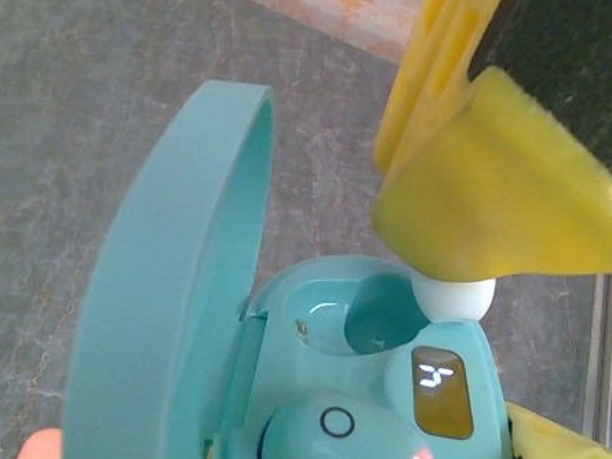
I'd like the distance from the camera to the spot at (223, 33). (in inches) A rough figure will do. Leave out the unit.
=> 25
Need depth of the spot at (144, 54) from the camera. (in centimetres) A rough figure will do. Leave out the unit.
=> 59
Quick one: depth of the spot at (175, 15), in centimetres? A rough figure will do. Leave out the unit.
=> 63
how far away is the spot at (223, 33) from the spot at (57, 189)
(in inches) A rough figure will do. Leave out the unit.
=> 11
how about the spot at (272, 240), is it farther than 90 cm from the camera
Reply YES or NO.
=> NO
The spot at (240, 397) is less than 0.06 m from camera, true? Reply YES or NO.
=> NO
